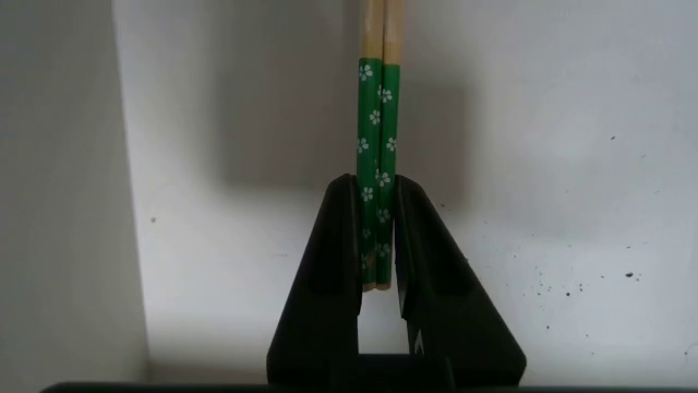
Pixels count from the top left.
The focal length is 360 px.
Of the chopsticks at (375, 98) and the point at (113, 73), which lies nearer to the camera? The chopsticks at (375, 98) is the nearer one.
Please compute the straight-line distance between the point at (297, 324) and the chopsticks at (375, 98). roughly 7.2 cm
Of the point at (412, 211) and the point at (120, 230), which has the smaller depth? Looks like the point at (412, 211).
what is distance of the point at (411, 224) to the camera 10.4 cm or so.
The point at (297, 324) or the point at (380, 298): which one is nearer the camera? The point at (297, 324) is closer to the camera.
